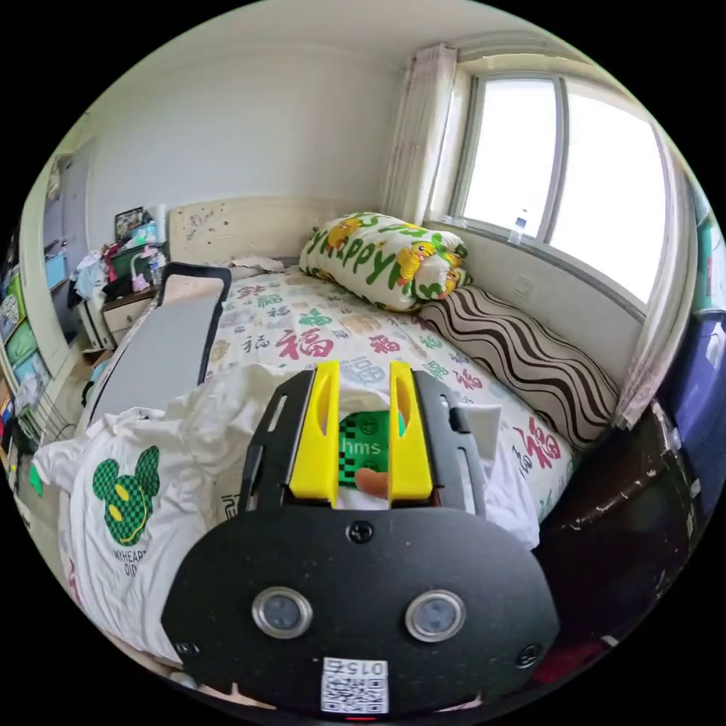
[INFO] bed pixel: (317,333)
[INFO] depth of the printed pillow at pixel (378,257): 94.9 cm
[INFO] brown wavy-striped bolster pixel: (522,359)
